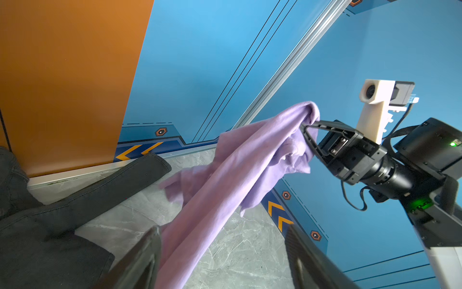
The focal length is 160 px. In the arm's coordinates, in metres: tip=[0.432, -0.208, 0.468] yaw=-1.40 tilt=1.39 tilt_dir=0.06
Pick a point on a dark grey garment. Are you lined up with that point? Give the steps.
Dark grey garment: at (48, 258)
Going straight down, the gripper lands: below the image
Gap right in the image ≈ -0.134 m
Gap up in the image ≈ 0.055 m
Image right, in the arm's axes = (cos(yaw), sin(yaw)) = (cos(-1.40), sin(-1.40)) = (0.170, -0.985)
Image up, in the arm's axes = (-sin(yaw), cos(yaw)) = (0.985, 0.170)
Move = gap right · image right + gap up · image up = -0.134 · (0.170, -0.985) + 0.055 · (0.985, 0.170) = (0.031, 0.141) m
Goal = tip + move = (0.432, -0.208) + (0.031, 0.141) = (0.463, -0.067) m
Distance to move = √(0.031² + 0.141²) = 0.144 m
Lined up (within 0.02 m)? 0.144 ≥ 0.02, so no
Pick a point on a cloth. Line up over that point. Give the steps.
Cloth: at (262, 151)
Going straight down, the gripper lands: below the image
Gap right in the image ≈ 0.069 m
Gap up in the image ≈ 0.121 m
Image right, in the arm's axes = (cos(yaw), sin(yaw)) = (cos(-1.40), sin(-1.40)) = (0.170, -0.985)
Image up, in the arm's axes = (-sin(yaw), cos(yaw)) = (0.985, 0.170)
Move = gap right · image right + gap up · image up = 0.069 · (0.170, -0.985) + 0.121 · (0.985, 0.170) = (0.131, -0.047) m
Goal = tip + move = (0.432, -0.208) + (0.131, -0.047) = (0.563, -0.255) m
Distance to move = √(0.131² + (-0.047)²) = 0.139 m
Lined up already (within 0.02 m)? 0.139 ≥ 0.02, so no
